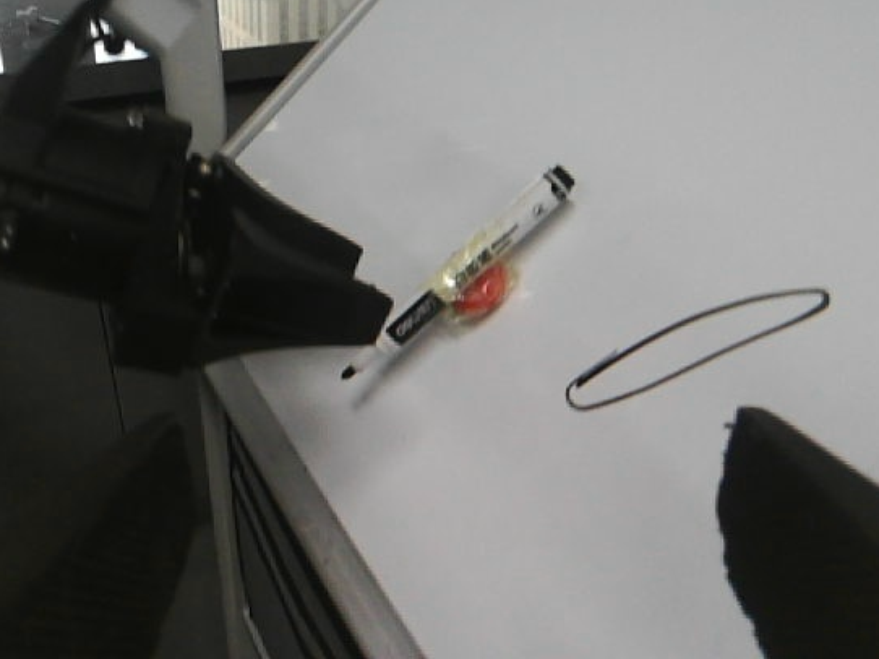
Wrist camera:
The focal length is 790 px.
How much more forward travel do the fingers need to be level with the whiteboard @ (743, 57)? Reply in plain English.
=> 26.7 centimetres in the pointing direction.
Would you need to slide right to line up with the whiteboard @ (743, 57)? Write 1 for yes and 0 for no.
=> 1
How far should the hand move laterally to line up with the marker @ (552, 187)? Reply in plain English.
=> About 4.1 centimetres to the right, I think.
I'd like to know the vertical offset, gripper frame, from my fingers' line to the whiteboard @ (743, 57). Reply in plain English.
=> Moving 2.7 centimetres up aligns it.
The marker @ (552, 187): still ahead of the fingertips after they advance 59 centimetres in the direction they face? Write 1 for yes and 0 for no.
=> 0
